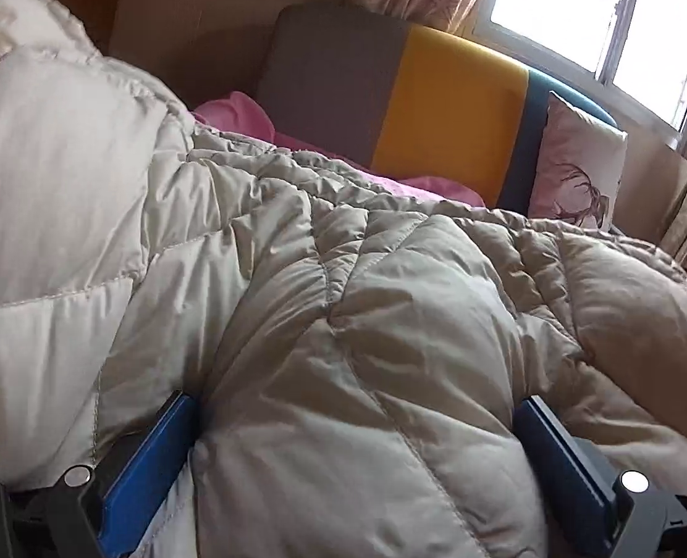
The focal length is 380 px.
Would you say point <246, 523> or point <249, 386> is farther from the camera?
The farther one is point <249, 386>.
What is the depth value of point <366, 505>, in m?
0.074 m, roughly.
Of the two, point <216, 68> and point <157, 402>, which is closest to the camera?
Point <157, 402> is closer.
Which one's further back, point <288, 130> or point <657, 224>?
Point <657, 224>, by depth.
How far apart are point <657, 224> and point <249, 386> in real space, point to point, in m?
approx 1.905 m
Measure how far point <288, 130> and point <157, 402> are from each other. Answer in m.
0.997 m
